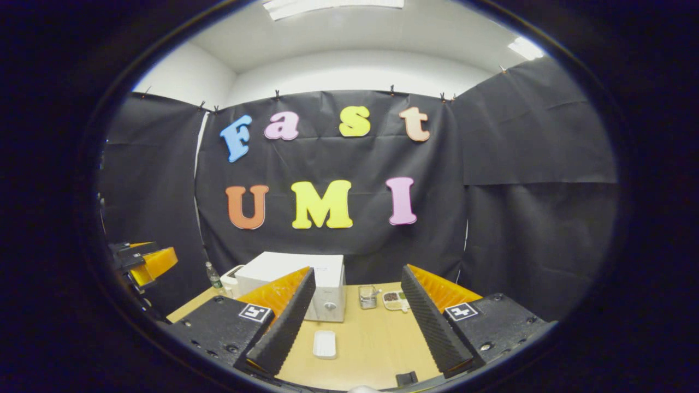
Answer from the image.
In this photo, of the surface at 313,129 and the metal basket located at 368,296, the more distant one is the surface at 313,129.
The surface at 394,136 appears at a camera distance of 962 mm.
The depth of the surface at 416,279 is 108 mm.
